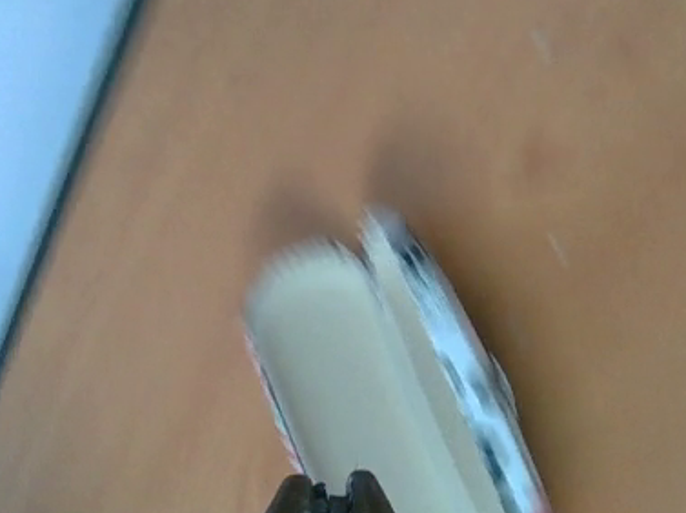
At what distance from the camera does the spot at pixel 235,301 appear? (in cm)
about 34.6 centimetres

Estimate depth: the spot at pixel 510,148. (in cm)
about 25.1 centimetres

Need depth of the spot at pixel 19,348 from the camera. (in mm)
about 475 millimetres

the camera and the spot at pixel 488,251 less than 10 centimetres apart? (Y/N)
N

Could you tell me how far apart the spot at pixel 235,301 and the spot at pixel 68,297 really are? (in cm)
about 14.2 centimetres

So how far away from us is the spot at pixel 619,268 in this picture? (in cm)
about 23.8 centimetres

